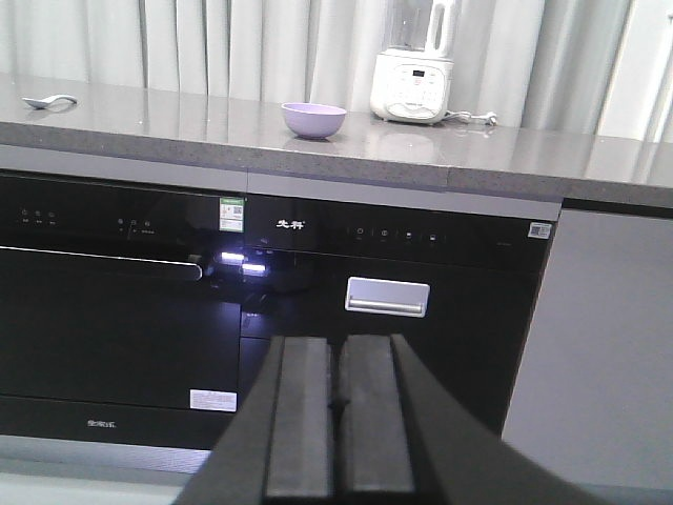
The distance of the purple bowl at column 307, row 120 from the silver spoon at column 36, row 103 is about fifty-four centimetres.
